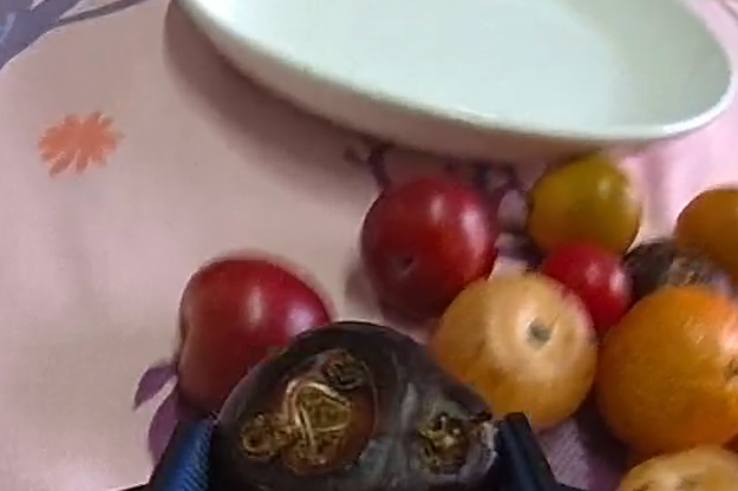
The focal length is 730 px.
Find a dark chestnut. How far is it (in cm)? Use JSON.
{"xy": [351, 453], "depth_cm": 10.8}
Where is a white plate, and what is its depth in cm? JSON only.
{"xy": [443, 27], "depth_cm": 34.5}
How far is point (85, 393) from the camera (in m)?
0.183
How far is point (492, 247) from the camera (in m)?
0.204
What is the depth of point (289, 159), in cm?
25.9
